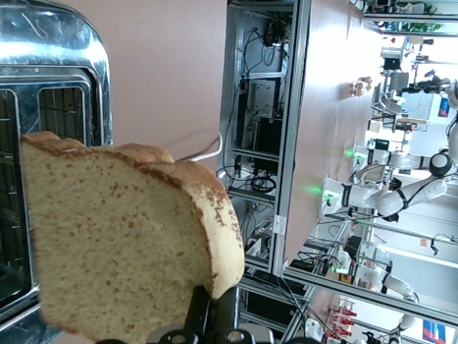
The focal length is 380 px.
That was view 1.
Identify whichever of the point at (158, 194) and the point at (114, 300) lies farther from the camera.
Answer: The point at (114, 300).
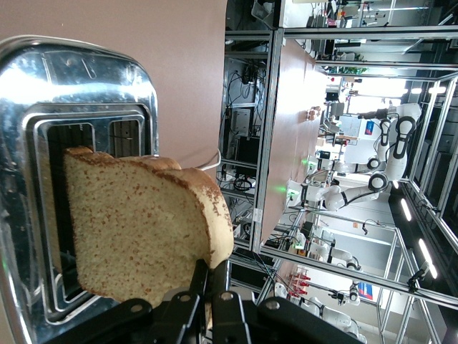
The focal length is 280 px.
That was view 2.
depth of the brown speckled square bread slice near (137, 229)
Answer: 6.9 inches.
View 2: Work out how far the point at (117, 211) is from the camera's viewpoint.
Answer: 7.1 inches.
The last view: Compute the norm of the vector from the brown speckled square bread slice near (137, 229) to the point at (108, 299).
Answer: 4.7 inches.
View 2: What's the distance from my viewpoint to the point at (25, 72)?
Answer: 6.2 inches.
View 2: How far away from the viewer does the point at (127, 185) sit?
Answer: 6.8 inches.
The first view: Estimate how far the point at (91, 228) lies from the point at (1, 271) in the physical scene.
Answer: 4.8 inches.
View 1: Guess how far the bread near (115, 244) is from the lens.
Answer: 7.0 inches.
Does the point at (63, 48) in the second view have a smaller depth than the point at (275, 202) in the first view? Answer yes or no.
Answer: Yes.
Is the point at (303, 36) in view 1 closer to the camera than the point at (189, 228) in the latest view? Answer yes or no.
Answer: No.
